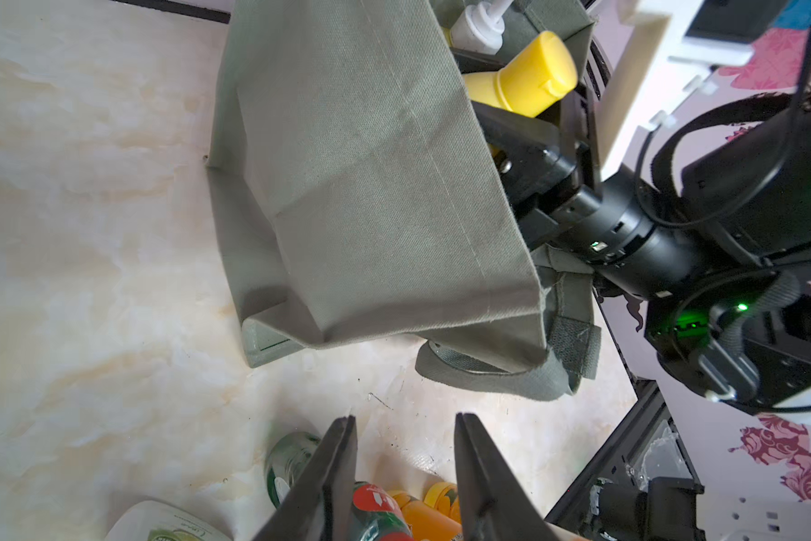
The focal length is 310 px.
**how far is the hand from the small yellow-capped plastic bottle near (525, 75) at the finger tips
[centimeters]**
Approx. 15.0 cm

